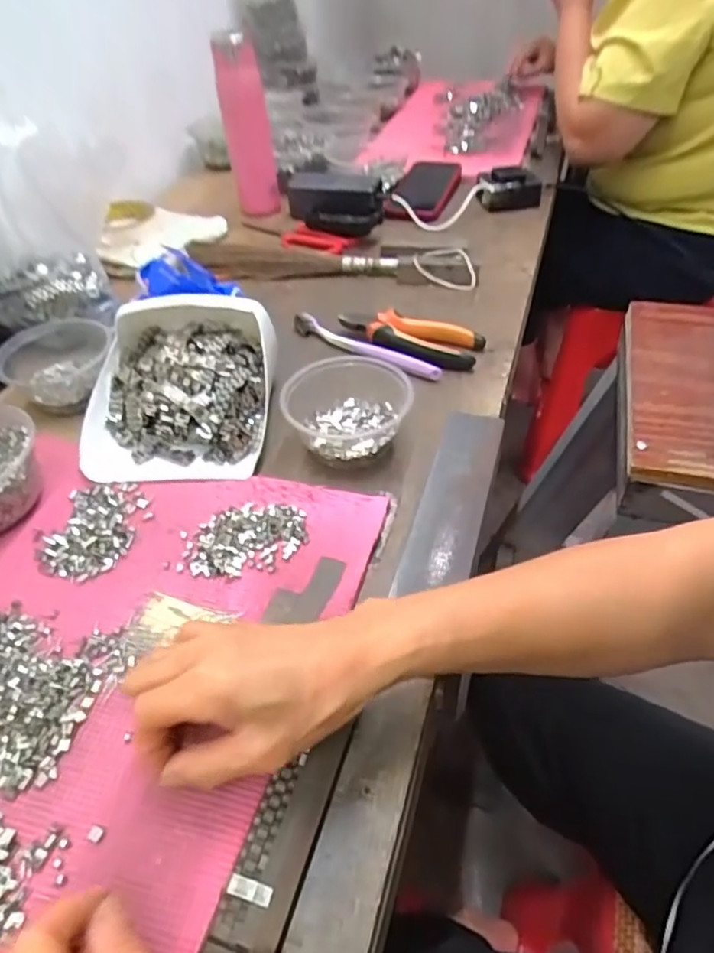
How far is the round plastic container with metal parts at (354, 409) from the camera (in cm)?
51.2
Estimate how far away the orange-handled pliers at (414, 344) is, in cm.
61.5
